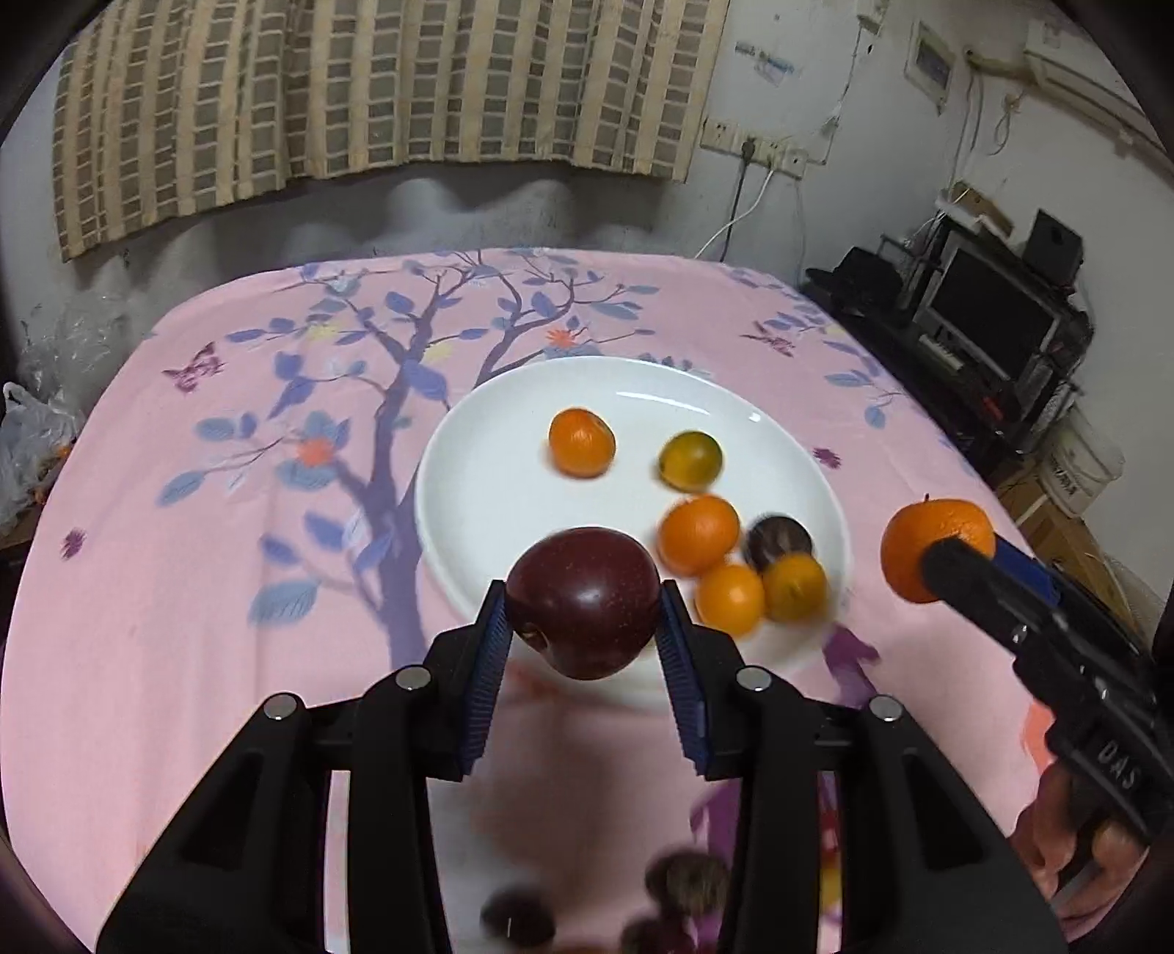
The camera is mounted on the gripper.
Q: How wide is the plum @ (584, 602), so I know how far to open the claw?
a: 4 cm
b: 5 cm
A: a
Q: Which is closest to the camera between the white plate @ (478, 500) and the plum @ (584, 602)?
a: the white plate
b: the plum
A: b
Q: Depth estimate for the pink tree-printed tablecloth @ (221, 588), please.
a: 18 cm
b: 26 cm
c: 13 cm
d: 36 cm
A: a
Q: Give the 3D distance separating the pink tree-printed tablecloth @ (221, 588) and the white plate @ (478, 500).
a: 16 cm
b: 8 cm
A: a
